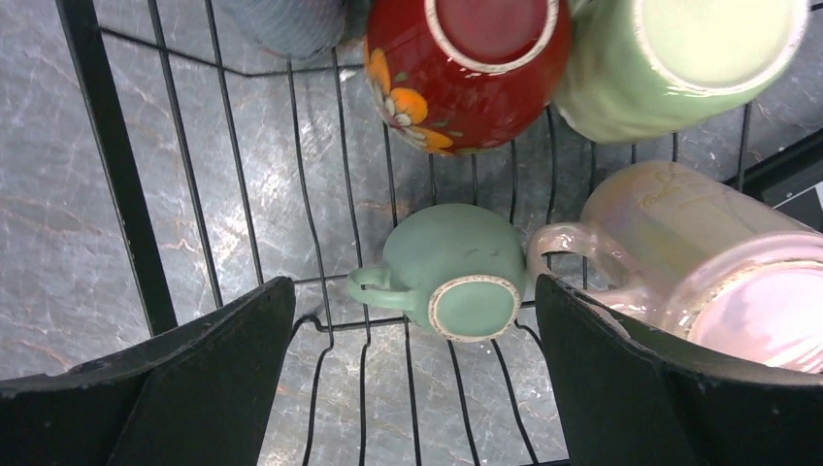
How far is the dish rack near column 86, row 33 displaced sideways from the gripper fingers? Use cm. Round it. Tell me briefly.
Around 10 cm to the left.
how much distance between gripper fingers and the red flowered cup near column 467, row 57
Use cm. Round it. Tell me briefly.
10 cm.
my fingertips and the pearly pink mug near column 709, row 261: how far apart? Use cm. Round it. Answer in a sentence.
The gap is 12 cm.
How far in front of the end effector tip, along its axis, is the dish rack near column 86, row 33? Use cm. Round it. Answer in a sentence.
I'd say 5 cm.
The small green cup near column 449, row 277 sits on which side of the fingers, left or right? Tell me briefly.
Hmm, right.
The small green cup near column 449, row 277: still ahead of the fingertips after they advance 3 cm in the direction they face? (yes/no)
yes
